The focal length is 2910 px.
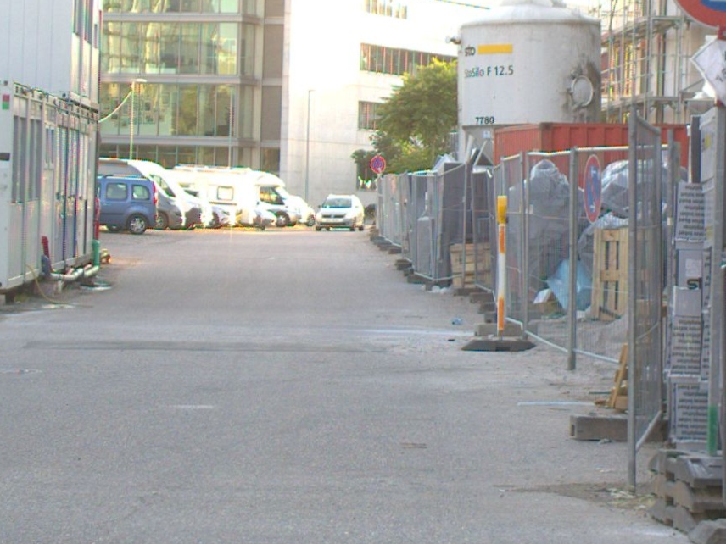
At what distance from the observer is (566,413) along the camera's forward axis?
2111 cm

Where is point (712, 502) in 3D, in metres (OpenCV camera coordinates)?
(1.58, 1.04, 13.26)

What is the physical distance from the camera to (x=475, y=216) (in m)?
49.5

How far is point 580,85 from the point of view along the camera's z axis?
5061cm

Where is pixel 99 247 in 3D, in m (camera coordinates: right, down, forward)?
(-4.62, -0.42, 50.88)

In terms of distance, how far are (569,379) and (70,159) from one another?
20296 mm

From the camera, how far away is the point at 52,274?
41798mm

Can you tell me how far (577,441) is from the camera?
18.8 m

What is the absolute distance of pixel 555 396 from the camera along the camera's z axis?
22856 millimetres

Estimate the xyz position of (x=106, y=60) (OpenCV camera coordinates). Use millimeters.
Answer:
(-4499, -3689, 50810)

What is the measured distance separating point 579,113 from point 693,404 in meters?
32.8

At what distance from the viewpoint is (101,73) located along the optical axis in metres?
50.6

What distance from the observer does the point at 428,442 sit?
1860 cm

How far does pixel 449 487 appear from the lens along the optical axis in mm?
15812

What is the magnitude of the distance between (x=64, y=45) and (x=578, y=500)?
3426 cm
